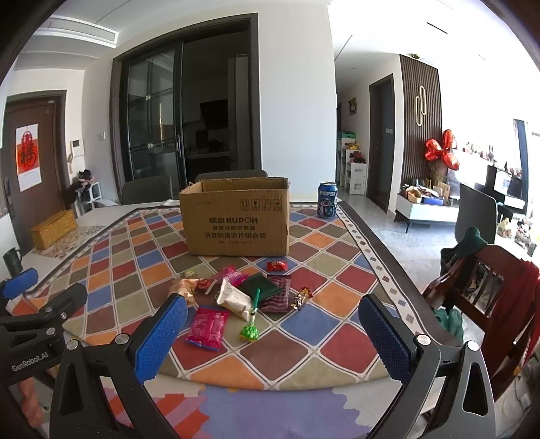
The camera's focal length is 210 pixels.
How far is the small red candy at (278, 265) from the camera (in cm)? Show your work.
Real size: about 4.0 cm
Edges: (267, 266), (287, 265)
Apparent size = sqrt((287 - 267)^2 + (266 - 265)^2) = 20 px
Distance from the camera = focal length * real size / apparent size = 210 * 4.0 / 20 = 42.0 cm
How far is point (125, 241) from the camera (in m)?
0.537
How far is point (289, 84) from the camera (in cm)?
129.5
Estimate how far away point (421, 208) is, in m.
1.965
